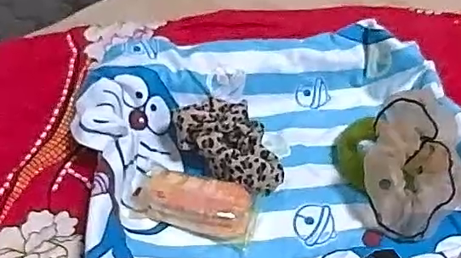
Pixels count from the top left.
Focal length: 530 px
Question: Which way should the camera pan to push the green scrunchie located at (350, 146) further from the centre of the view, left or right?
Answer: left

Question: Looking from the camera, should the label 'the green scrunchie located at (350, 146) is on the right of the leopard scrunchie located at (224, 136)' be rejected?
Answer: no

